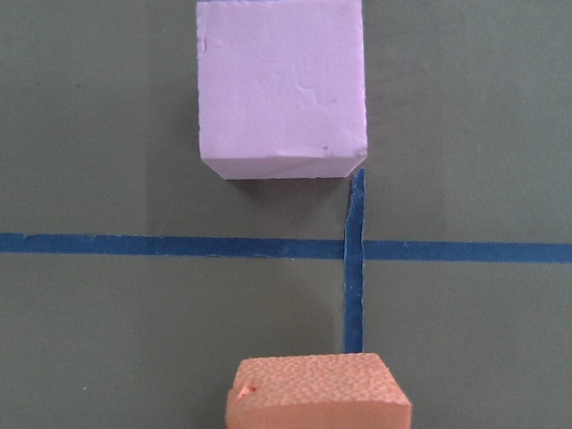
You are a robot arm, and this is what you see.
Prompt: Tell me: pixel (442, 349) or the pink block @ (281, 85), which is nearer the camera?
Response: pink block @ (281, 85)

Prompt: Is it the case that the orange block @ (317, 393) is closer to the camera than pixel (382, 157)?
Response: yes

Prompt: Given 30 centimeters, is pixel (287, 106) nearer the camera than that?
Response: yes

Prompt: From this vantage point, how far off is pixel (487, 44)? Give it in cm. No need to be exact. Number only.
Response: 22

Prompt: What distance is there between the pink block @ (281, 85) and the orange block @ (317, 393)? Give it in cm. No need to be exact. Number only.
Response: 11

